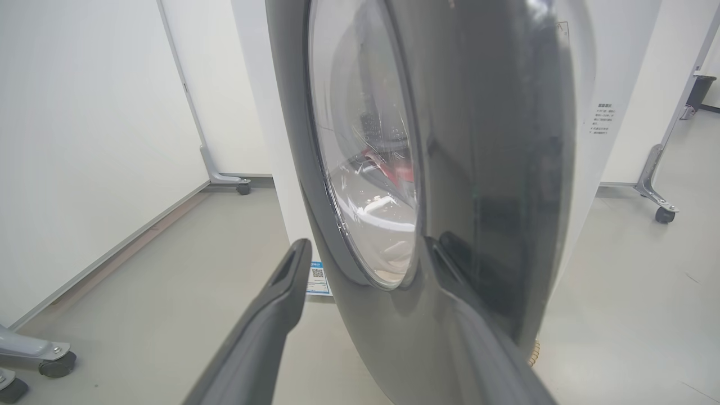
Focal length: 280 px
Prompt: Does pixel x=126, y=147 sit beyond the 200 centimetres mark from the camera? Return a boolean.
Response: False

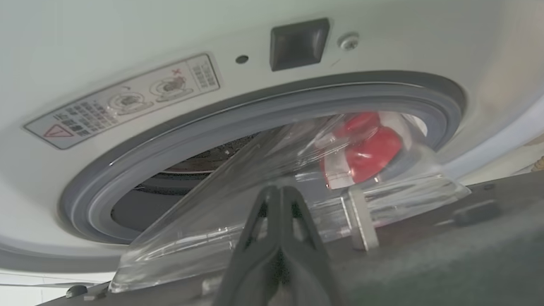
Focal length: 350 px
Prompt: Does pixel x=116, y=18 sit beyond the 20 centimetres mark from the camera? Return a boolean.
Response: False

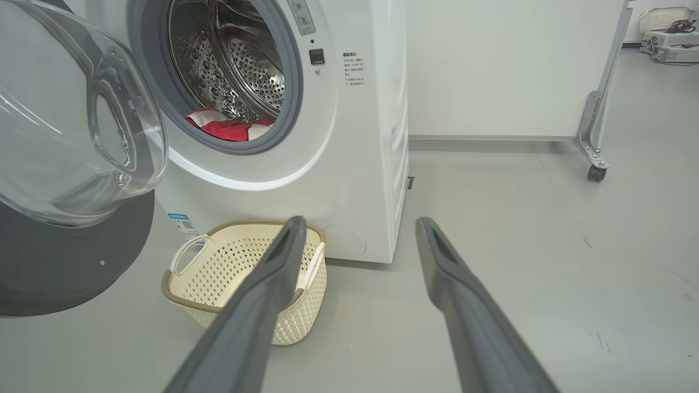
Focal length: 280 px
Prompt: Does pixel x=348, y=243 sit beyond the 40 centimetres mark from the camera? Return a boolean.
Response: True

